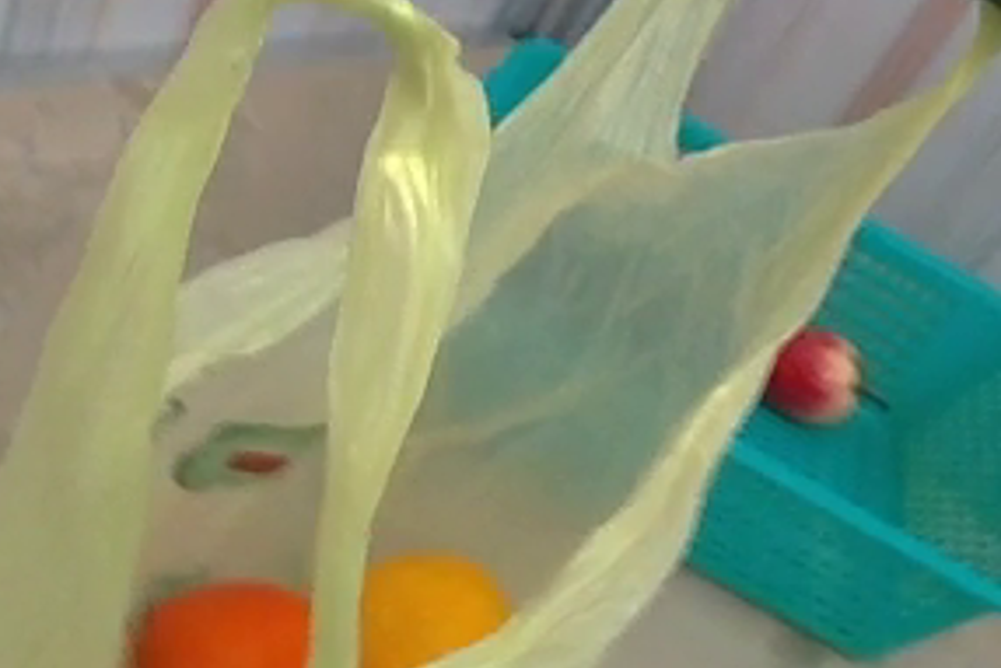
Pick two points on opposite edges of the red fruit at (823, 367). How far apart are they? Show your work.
Actual size ≈ 5.4 cm
Edge pixels: (796, 421), (839, 337)
Size in the image = √((839 - 796)² + (421 - 337)²) = 94 px
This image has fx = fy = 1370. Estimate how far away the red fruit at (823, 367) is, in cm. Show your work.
Depth = focal length · actual size / size in the image = 1370 · 5.4 / 94 = 78.7 cm
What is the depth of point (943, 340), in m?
0.815
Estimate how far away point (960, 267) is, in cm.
87.0
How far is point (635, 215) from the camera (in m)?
0.387
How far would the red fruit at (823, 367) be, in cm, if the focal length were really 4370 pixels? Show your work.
Depth = focal length · actual size / size in the image = 4370 · 5.4 / 94 = 251.0 cm
